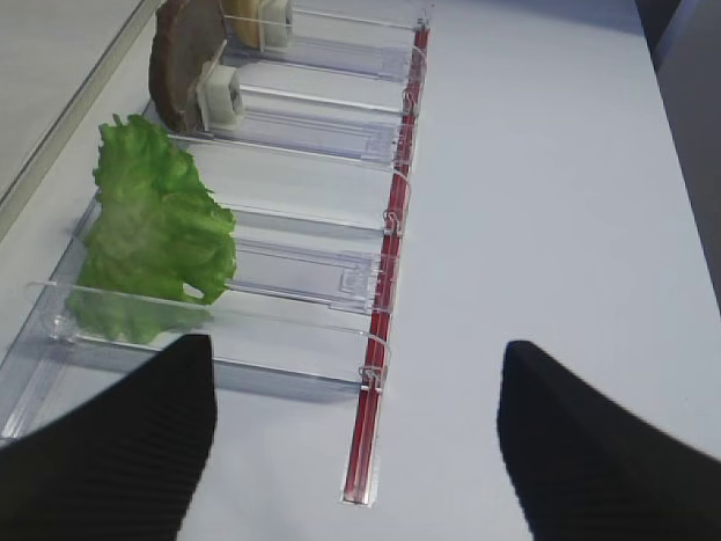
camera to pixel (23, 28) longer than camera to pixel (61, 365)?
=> yes
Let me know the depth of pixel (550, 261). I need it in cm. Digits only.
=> 35.6
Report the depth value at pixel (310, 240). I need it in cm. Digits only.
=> 35.3
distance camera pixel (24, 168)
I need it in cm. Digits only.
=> 36.3
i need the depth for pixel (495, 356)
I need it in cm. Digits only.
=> 31.6
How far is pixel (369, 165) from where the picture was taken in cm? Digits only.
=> 39.3
